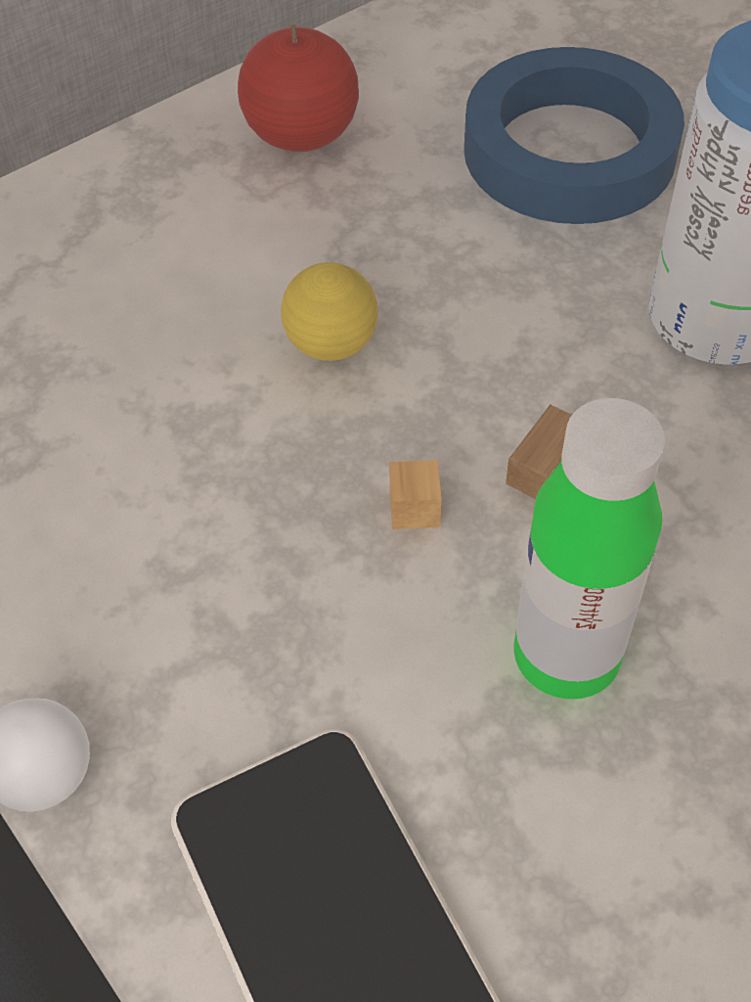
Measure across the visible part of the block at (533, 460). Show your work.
Physical size ≈ 3.9 cm
Endpoints: (515, 488), (566, 412)
Apparent size = √((566 - 515)² + (488 - 412)²) = 92 px
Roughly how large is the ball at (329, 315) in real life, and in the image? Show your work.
Physical size ≈ 4.3 cm
Endpoints: (329, 262), (329, 360)
Apparent size = 360 - 262 = 98 px
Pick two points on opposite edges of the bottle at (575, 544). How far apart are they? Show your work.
Physical size ≈ 4.1 cm
Endpoints: (530, 533), (650, 563)
Apparent size = √((650 - 530)² + (563 - 533)²) = 124 px
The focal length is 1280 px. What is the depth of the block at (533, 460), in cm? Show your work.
Distance from the camera = focal length · physical size / apparent size = 1280 · 3.9 / 92 = 54.3 cm
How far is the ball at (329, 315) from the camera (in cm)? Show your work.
Distance from the camera = focal length · physical size / apparent size = 1280 · 4.3 / 98 = 56.2 cm
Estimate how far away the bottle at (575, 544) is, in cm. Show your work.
Distance from the camera = focal length · physical size / apparent size = 1280 · 4.1 / 124 = 42.3 cm
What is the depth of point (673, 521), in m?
0.537
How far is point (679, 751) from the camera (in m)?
0.478
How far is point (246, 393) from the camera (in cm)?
58.1
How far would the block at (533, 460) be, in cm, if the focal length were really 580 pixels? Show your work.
Distance from the camera = focal length · physical size / apparent size = 580 · 3.9 / 92 = 24.6 cm
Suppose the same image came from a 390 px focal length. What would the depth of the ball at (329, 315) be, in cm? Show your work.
Distance from the camera = focal length · physical size / apparent size = 390 · 4.3 / 98 = 17.1 cm
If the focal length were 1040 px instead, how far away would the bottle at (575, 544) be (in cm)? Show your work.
Distance from the camera = focal length · physical size / apparent size = 1040 · 4.1 / 124 = 34.4 cm
